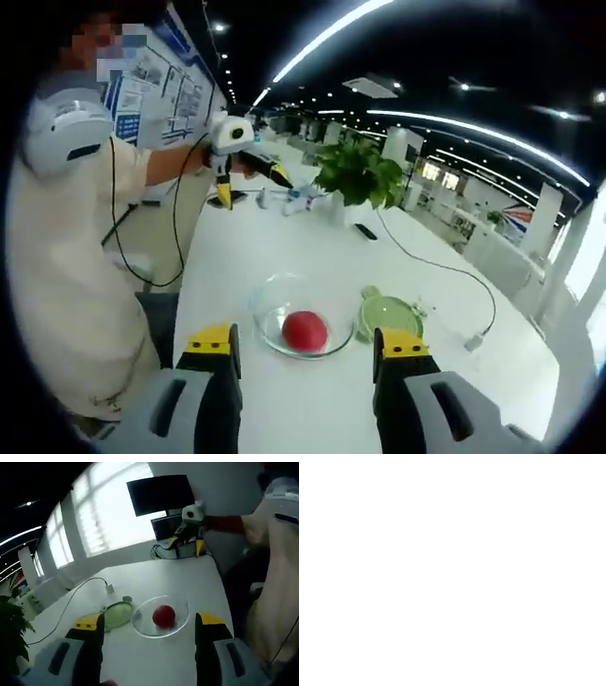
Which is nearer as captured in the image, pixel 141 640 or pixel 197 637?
pixel 197 637

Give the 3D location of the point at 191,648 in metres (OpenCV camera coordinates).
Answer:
(0.106, 0.189, 0.218)

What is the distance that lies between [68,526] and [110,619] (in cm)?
261.5

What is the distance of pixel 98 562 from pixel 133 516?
1108mm

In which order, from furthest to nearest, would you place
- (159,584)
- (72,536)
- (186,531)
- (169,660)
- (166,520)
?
1. (72,536)
2. (166,520)
3. (159,584)
4. (186,531)
5. (169,660)

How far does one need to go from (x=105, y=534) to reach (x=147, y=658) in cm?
181.4

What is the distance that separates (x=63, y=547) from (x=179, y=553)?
2.907 metres

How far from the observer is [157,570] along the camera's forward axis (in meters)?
0.782

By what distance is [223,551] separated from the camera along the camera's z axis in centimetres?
105.4

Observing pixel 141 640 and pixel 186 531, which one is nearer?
pixel 141 640

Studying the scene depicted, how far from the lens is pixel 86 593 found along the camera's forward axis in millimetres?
729

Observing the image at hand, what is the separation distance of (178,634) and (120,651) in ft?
0.581

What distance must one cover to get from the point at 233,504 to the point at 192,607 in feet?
4.018

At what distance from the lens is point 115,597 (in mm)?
582

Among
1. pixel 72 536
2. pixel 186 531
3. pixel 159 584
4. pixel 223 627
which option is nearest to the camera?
pixel 223 627

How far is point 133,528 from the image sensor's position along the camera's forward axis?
1443 mm

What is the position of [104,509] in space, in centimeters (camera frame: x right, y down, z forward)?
(-71.2, -103.1, 145.6)

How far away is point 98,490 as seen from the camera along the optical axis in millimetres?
1335

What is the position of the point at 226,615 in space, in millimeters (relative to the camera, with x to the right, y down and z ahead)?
(233, 130, 263)

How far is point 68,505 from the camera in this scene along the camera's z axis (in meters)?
1.662

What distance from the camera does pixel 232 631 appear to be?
207mm

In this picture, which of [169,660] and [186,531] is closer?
[169,660]

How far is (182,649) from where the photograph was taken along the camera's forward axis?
22.6 centimetres
